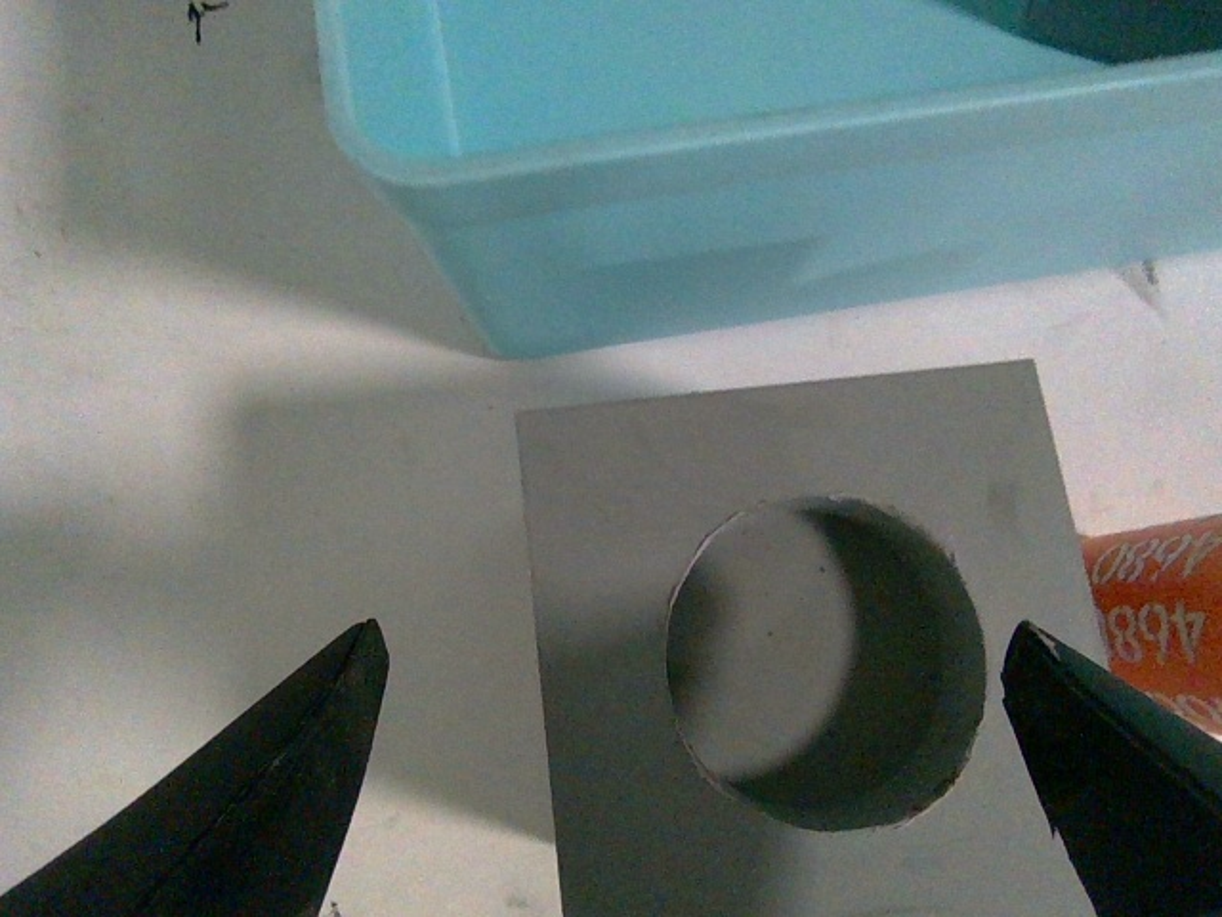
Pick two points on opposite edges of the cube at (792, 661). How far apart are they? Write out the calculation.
True size ≈ 8.9 cm
Edges: (540, 685), (1099, 634)
Size in pixels = √((1099 − 540)² + (685 − 634)²) = 561 px
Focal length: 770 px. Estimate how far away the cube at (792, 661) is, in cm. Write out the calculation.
Depth = focal length × true size ÷ size in pixels = 770 × 8.9 ÷ 561 = 12.2 cm
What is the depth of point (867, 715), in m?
0.126
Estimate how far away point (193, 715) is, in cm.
18.9
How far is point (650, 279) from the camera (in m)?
0.161
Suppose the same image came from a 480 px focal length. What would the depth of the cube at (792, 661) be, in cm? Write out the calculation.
Depth = focal length × true size ÷ size in pixels = 480 × 8.9 ÷ 561 = 7.6 cm
